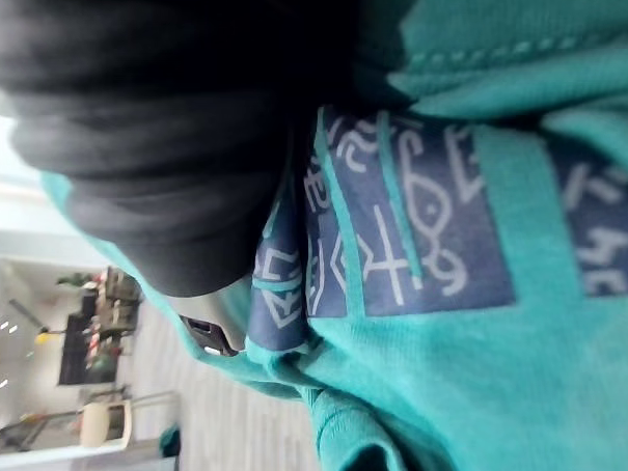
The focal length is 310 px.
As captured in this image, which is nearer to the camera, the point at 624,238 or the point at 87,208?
the point at 624,238

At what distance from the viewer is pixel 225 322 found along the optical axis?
0.289 ft

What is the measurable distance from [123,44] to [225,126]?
17 mm

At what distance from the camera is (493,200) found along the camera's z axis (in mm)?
45

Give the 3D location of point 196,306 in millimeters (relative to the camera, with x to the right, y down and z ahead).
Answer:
(-30, 18, 80)

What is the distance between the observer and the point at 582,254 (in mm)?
41

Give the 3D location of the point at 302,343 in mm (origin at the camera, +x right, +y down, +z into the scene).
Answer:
(-3, 25, 72)

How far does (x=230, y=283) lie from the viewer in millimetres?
76

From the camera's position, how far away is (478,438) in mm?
48

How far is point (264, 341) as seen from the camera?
0.073 metres

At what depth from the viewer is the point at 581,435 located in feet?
0.136

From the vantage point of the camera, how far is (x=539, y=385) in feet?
0.142

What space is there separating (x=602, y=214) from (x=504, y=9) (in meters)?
0.029

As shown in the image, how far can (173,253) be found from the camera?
0.218ft

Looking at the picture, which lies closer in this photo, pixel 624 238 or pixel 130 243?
pixel 624 238

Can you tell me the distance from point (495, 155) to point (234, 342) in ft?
0.289

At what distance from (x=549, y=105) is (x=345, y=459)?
7.7 centimetres

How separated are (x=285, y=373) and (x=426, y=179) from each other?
0.063 meters

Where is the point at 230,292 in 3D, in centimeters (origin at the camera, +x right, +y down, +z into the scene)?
(-2.1, 1.4, 7.8)

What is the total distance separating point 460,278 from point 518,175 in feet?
0.053
